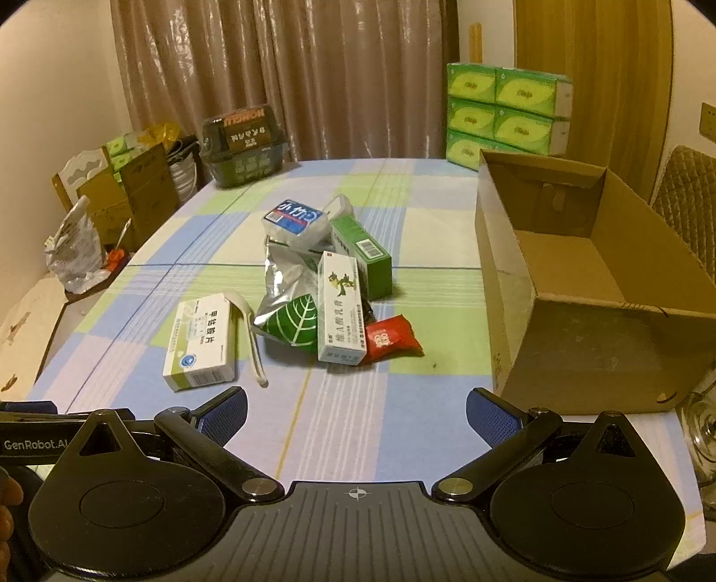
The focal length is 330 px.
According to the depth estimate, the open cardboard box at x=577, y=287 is 37.1 centimeters from the camera.
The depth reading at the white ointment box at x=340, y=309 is 31.8 centimeters.
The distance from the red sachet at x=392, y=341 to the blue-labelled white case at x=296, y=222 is 20.6 centimeters.
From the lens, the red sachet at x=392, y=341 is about 31.4 centimeters away.
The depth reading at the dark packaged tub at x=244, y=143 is 64.9 centimeters.
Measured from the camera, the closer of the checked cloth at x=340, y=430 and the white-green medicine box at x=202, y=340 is the checked cloth.
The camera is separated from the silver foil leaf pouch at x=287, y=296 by 33.0 centimeters.
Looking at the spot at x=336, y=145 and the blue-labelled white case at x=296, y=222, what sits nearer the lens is the blue-labelled white case at x=296, y=222.
